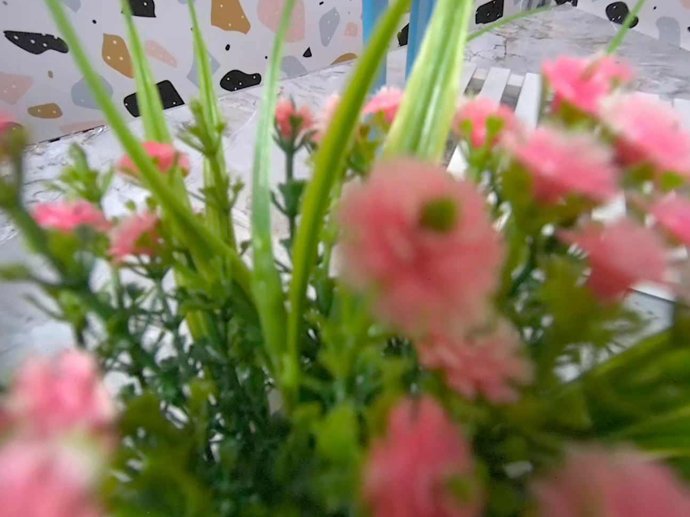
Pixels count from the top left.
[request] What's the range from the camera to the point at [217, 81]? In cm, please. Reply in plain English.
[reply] About 43.0 centimetres.
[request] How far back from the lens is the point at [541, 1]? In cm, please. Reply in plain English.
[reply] The camera is 53.3 centimetres from the point at [541, 1].
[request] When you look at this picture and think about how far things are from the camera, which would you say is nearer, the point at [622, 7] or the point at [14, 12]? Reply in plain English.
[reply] The point at [14, 12] is closer.
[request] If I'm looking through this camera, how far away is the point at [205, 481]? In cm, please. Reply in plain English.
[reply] That's 6.4 centimetres.
